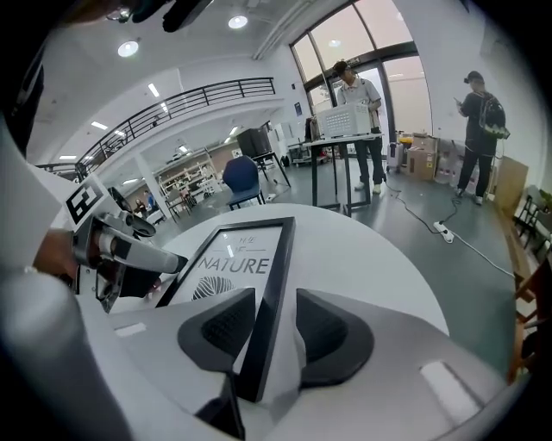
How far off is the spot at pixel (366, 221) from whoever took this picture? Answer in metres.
Looks like 1.122 metres.
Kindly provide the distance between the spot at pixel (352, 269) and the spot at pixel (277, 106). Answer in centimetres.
I get 584.6 centimetres.
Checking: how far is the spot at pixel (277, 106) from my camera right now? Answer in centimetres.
Roughly 392.1 centimetres from the viewpoint.
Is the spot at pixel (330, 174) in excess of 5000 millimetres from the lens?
No
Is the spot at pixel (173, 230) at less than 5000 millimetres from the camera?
Yes
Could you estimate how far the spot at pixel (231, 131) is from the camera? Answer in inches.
179.7 inches from the camera.
